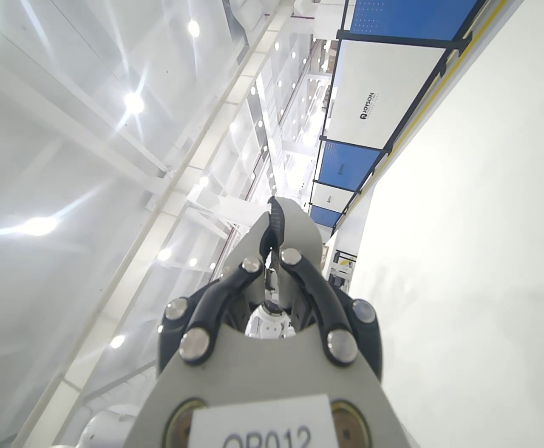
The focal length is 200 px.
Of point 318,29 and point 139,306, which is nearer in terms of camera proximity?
point 139,306

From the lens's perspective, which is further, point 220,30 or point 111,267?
point 220,30

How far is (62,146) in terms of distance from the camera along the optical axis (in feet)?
14.183

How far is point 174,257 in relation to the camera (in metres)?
6.725

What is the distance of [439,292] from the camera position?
0.258 metres

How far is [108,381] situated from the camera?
5.677m

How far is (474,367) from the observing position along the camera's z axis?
0.179 meters

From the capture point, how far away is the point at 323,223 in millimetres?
5701

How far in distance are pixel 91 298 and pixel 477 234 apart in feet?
26.364

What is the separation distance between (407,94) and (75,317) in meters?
8.842

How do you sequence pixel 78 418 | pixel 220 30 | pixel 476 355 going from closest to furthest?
1. pixel 476 355
2. pixel 78 418
3. pixel 220 30

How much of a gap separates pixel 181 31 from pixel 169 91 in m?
1.957

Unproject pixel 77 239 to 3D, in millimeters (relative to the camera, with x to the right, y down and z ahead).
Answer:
(-5203, 597, 4927)

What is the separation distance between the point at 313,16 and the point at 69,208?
39.640ft

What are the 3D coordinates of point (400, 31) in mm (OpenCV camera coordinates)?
(1147, -1702, 1735)

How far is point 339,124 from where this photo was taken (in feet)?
9.142

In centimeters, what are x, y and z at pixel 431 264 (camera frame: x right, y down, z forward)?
(23.9, 7.3, 29.2)

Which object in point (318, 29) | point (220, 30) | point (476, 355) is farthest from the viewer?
point (318, 29)

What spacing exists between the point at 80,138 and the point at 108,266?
359.8 centimetres

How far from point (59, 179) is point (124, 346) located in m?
5.151

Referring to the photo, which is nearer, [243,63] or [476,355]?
[476,355]

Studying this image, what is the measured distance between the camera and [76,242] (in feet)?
16.211

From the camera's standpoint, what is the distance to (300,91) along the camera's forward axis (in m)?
8.951
